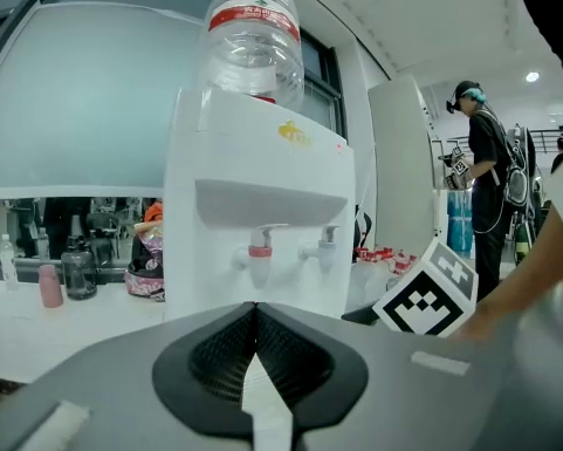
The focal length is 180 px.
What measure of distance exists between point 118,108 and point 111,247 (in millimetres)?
688

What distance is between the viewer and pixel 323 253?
0.237 meters

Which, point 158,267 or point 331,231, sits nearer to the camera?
point 331,231

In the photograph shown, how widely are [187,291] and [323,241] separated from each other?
0.174 metres

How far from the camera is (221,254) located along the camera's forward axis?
179 mm

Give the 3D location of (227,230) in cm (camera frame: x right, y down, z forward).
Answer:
(-5.7, 0.5, 18.2)

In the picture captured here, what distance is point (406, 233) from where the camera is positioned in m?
1.149

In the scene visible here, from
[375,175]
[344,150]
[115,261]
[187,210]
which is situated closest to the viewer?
[187,210]

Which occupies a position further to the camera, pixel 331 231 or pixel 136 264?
pixel 136 264

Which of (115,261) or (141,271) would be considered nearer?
(141,271)

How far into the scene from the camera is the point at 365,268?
859 mm

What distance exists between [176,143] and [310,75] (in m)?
1.546

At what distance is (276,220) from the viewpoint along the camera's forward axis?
222 mm

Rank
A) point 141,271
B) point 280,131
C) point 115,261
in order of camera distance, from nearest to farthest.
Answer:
point 280,131 < point 141,271 < point 115,261

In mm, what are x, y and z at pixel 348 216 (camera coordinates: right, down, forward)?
(112, -15, 293)

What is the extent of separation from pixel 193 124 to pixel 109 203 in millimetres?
836

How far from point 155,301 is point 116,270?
1.090 ft

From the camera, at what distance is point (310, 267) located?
0.266 m

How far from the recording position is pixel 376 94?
1.221 meters

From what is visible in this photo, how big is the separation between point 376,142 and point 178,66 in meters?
1.456

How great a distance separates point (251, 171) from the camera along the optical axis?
0.570 feet

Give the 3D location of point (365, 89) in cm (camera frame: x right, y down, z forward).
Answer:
(77.4, -116.3, 127.2)

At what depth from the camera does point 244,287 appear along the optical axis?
7.91 inches
